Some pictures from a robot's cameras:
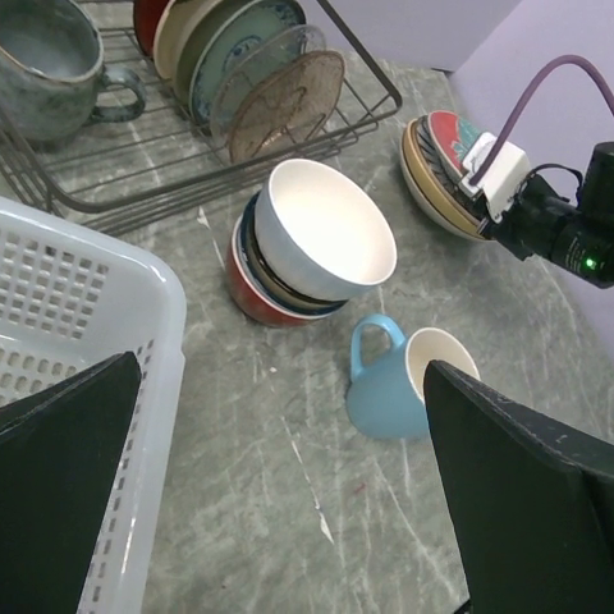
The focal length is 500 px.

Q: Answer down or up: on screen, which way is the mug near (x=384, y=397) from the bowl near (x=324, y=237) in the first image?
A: down
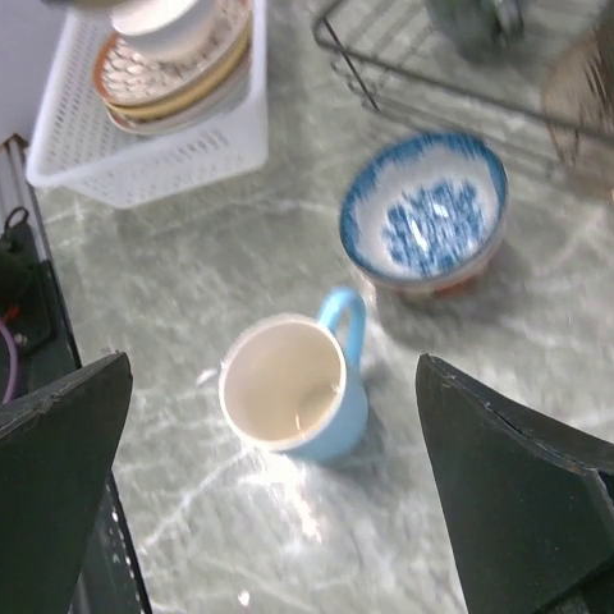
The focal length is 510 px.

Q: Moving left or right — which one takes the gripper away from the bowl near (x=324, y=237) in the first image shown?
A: left
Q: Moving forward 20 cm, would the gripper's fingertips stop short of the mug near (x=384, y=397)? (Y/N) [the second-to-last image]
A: N
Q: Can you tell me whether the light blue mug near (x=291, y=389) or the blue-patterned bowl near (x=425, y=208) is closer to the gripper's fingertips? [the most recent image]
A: light blue mug
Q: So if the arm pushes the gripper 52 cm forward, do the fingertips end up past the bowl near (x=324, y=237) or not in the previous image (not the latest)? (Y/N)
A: Y
